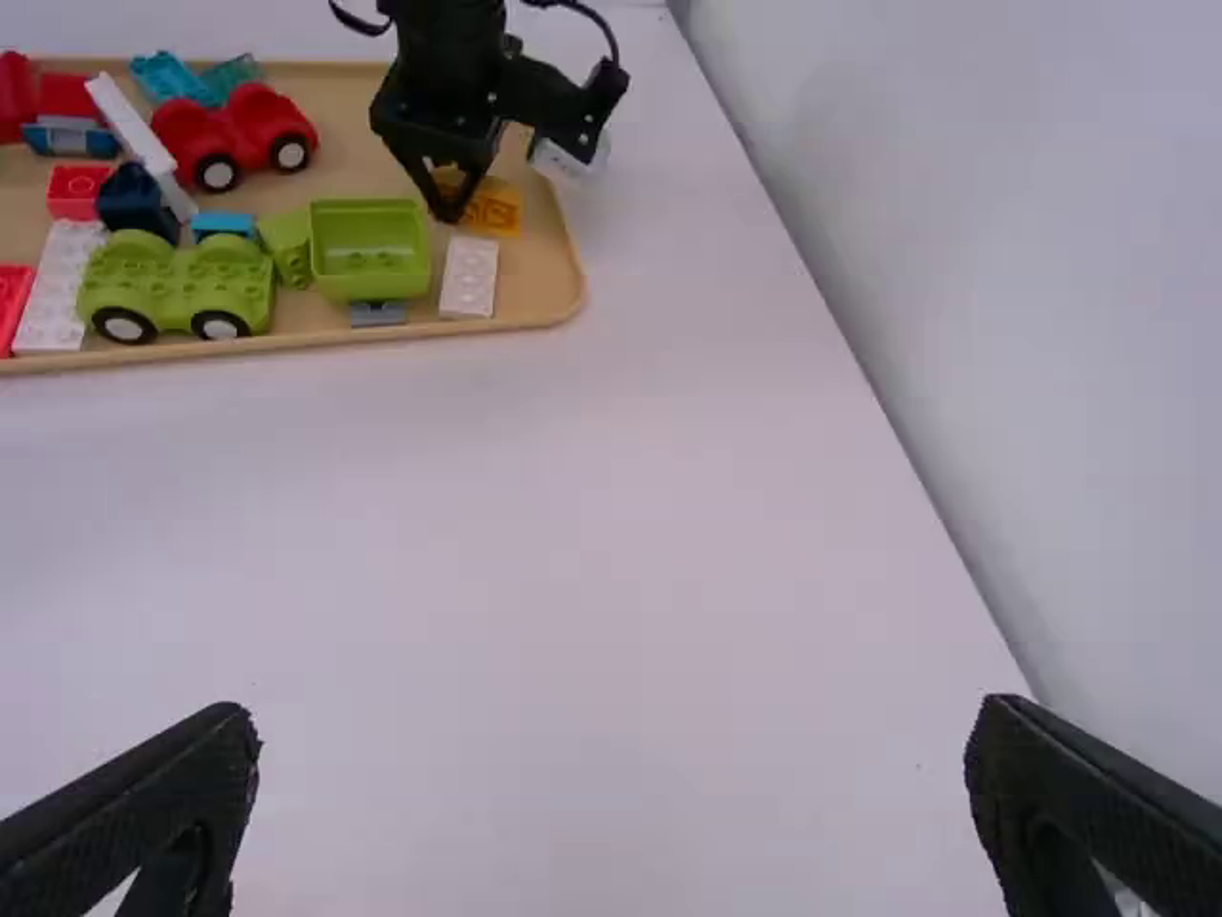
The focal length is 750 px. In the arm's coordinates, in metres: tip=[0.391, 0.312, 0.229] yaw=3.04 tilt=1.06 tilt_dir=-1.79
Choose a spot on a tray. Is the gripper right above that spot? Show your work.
Tray: at (541, 285)
Where the gripper would land: (491, 899)
Offset right in the image ≈ 0.000 m
Offset up in the image ≈ 0.351 m
Image right, in the arm's axes = (cos(yaw), sin(yaw)) = (cos(3.04), sin(3.04)) = (-0.995, 0.101)
Image up, in the arm's axes = (-sin(yaw), cos(yaw)) = (-0.101, -0.995)
Move = offset right × image right + offset up × image up = 0.000 × (-0.995, 0.101) + 0.351 × (-0.101, -0.995) = (-0.035, -0.349) m
New position = tip + move = (0.391, 0.312) + (-0.035, -0.349) = (0.356, -0.037) m
Length of the move = √((-0.035)² + (-0.349)²) = 0.351 m
Lined up (within 0.02 m)? 0.351 ≥ 0.02, so no
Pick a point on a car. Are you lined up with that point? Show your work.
Car: at (146, 287)
Where the gripper would land: (491, 899)
Offset right in the image ≈ -0.214 m
Offset up in the image ≈ 0.282 m
Image right, in the arm's axes = (cos(yaw), sin(yaw)) = (cos(3.04), sin(3.04)) = (-0.995, 0.101)
Image up, in the arm's axes = (-sin(yaw), cos(yaw)) = (-0.101, -0.995)
Move = offset right × image right + offset up × image up = -0.214 × (-0.995, 0.101) + 0.282 × (-0.101, -0.995) = (0.184, -0.302) m
New position = tip + move = (0.391, 0.312) + (0.184, -0.302) = (0.575, 0.010) m
Length of the move = √(0.184² + (-0.302)²) = 0.354 m
Lined up (within 0.02 m)? 0.354 ≥ 0.02, so no
